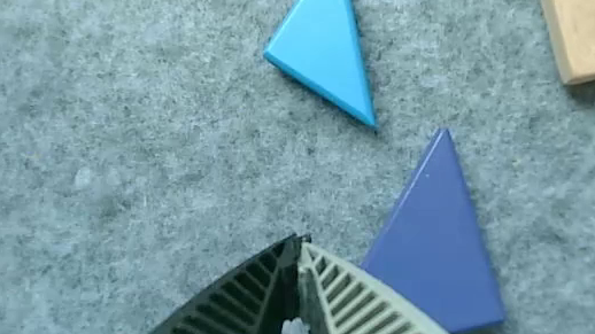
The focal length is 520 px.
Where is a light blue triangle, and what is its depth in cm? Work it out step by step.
Location: (323, 45)
Endpoints: (264, 54), (359, 36)
Size in pixels = sqrt((359 - 264)**2 + (54 - 36)**2) = 97 px
Physical size ~ 2.4 cm
Distance from the camera = focal length * physical size / size in pixels = 520 * 2.4 / 97 = 12.9 cm
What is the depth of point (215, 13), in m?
0.144
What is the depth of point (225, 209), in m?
0.140
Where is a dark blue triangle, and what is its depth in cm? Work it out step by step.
Location: (438, 240)
Endpoints: (364, 259), (478, 224)
Size in pixels = sqrt((478 - 364)**2 + (259 - 224)**2) = 119 px
Physical size ~ 2.7 cm
Distance from the camera = focal length * physical size / size in pixels = 520 * 2.7 / 119 = 11.8 cm
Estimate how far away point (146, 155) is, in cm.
14.6
